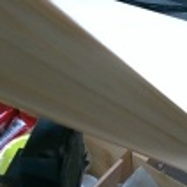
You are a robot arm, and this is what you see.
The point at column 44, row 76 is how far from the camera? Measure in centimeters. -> 5.8 cm
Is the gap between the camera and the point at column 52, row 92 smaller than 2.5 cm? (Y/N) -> N
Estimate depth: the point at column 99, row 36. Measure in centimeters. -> 50.3 cm
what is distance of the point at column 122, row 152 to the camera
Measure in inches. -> 9.7 in
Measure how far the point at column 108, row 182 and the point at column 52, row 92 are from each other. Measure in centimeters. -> 17.9 cm
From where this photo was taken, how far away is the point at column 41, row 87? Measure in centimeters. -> 5.8 cm
